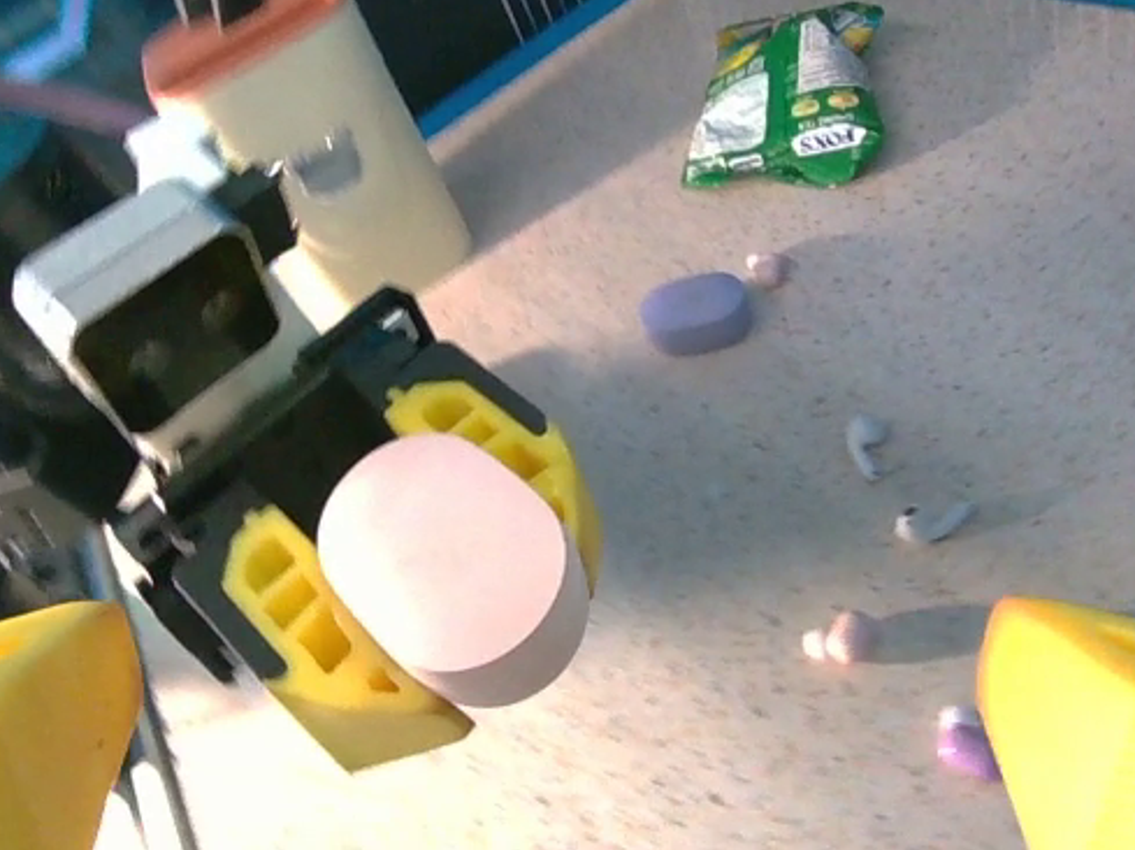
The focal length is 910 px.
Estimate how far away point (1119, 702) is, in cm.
7.1
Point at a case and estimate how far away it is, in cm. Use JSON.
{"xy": [446, 572], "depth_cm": 17.0}
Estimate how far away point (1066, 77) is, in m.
0.550
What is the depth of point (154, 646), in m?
0.499
